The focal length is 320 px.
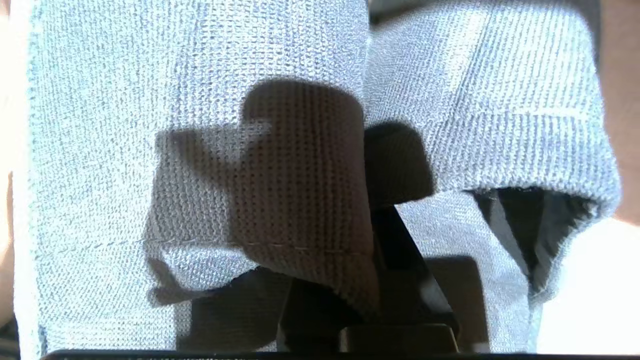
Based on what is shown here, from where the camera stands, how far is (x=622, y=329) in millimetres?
483

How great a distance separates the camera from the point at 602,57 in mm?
414

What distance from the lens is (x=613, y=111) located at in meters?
0.426
